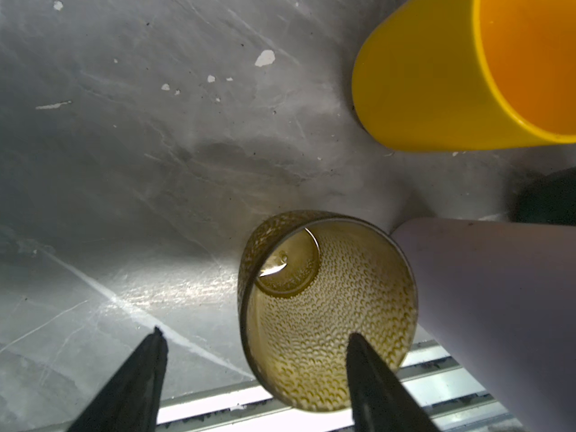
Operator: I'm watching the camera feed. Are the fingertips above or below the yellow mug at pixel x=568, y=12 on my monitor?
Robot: below
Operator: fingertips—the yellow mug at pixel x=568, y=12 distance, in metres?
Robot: 0.183 m
